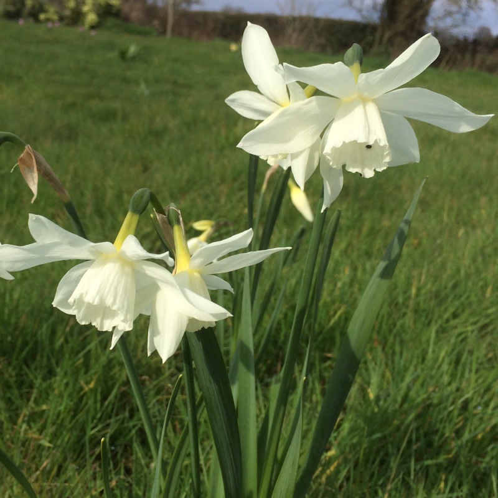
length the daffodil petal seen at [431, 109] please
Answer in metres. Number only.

0.034

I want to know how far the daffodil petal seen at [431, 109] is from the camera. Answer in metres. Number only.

0.227

